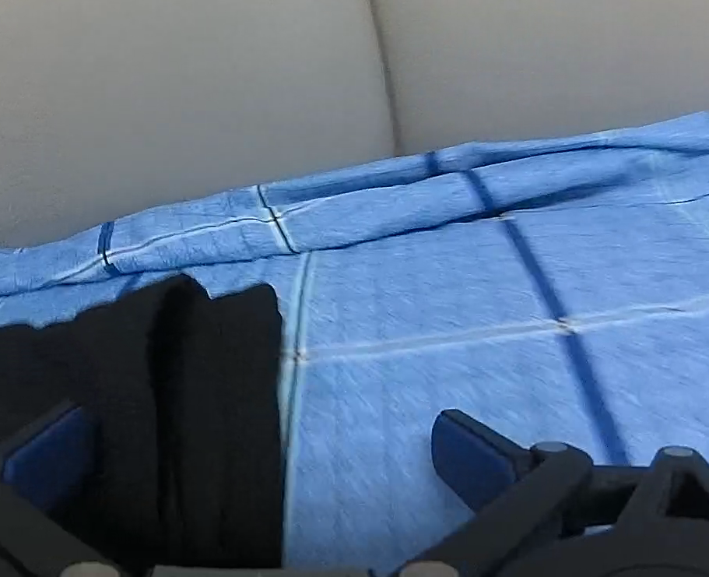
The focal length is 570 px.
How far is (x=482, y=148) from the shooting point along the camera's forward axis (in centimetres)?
30.1

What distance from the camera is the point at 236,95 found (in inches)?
12.83

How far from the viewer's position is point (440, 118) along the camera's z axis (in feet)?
1.099

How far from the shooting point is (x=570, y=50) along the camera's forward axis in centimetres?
30.0

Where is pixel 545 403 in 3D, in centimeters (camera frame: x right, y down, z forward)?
(6.1, 3.6, 17.6)

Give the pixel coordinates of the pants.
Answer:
[36, 374]

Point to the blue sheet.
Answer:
(619, 335)

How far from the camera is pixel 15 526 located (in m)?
0.061

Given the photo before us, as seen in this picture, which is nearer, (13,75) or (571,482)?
(571,482)

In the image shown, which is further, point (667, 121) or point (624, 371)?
point (667, 121)

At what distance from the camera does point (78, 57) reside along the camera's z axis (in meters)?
0.312

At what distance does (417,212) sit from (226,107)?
0.437 feet

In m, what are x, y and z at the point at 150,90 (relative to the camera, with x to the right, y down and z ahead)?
(-0.120, -0.119, 0.322)

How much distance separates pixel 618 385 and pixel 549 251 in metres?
0.086

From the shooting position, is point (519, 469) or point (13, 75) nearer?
point (519, 469)

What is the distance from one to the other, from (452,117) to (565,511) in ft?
0.940

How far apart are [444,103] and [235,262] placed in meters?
0.153

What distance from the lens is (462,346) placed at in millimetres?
206

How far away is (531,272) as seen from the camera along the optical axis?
23.7cm
